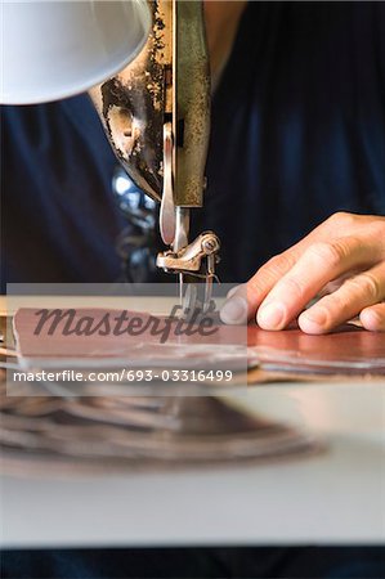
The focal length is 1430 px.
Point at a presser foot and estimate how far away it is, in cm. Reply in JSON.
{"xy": [193, 270], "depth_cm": 55.3}
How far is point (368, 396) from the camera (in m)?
0.47
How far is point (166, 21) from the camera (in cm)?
53.0
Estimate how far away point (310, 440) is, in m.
0.43
